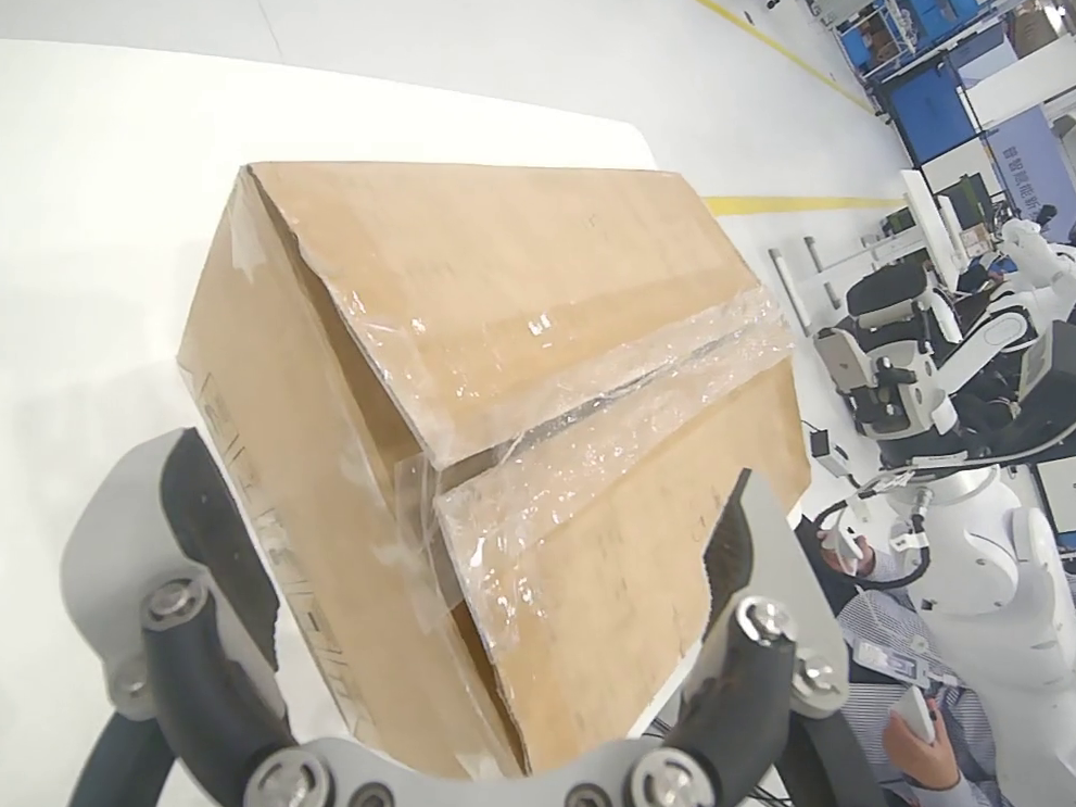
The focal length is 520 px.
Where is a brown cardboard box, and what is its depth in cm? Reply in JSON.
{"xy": [486, 405], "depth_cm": 16.6}
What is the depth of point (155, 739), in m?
0.078
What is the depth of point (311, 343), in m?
0.165
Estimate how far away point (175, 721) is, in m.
0.067
